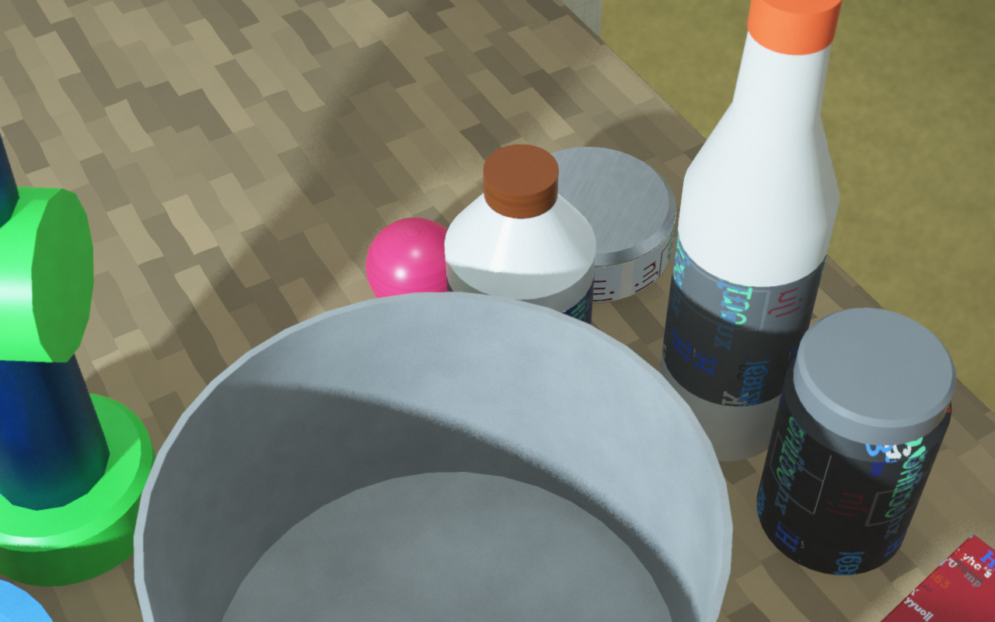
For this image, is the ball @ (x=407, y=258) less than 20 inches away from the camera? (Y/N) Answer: N.
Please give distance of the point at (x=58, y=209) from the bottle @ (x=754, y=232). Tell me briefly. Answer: The vector from the point at (x=58, y=209) to the bottle @ (x=754, y=232) has a length of 9.9 inches.
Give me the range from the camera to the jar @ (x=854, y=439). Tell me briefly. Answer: Looking through the camera, the jar @ (x=854, y=439) is about 19.9 inches away.
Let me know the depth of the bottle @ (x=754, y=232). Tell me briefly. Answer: From the lens, the bottle @ (x=754, y=232) is about 20.1 inches away.
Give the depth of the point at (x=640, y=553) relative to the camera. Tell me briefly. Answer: Measured from the camera, the point at (x=640, y=553) is 22.5 inches away.
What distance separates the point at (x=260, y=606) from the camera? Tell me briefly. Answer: The distance between the lens and the point at (x=260, y=606) is 22.1 inches.
